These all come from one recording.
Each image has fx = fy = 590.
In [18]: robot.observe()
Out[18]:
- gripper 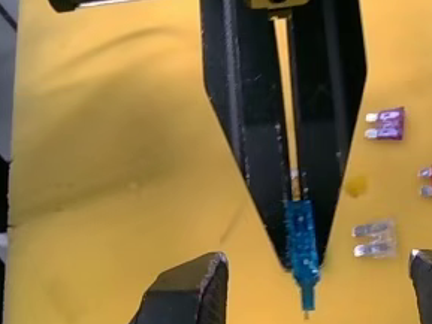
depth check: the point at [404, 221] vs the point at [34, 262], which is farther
The point at [34, 262]
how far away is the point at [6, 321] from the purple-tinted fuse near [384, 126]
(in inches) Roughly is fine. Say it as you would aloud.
Eight inches
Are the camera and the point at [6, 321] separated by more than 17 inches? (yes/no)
No
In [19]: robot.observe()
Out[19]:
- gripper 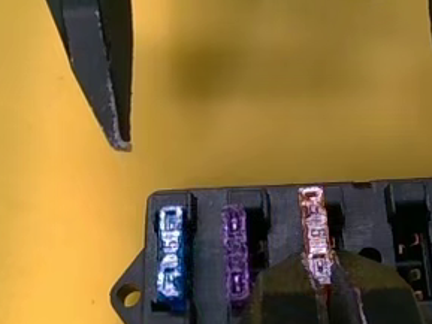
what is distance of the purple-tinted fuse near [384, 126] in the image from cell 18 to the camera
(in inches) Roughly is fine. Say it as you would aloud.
Eleven inches
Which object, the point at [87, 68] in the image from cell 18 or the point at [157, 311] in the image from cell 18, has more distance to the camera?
The point at [87, 68] in the image from cell 18
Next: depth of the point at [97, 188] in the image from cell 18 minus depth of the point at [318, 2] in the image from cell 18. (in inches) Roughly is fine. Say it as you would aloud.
Eight inches
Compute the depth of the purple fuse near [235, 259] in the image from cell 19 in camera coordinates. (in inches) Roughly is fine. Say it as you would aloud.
Four inches
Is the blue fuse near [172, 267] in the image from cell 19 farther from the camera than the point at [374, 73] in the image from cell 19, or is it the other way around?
The point at [374, 73] in the image from cell 19
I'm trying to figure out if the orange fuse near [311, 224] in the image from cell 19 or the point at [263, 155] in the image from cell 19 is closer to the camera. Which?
The orange fuse near [311, 224] in the image from cell 19
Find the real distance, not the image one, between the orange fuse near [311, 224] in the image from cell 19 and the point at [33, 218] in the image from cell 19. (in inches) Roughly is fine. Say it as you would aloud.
Three inches
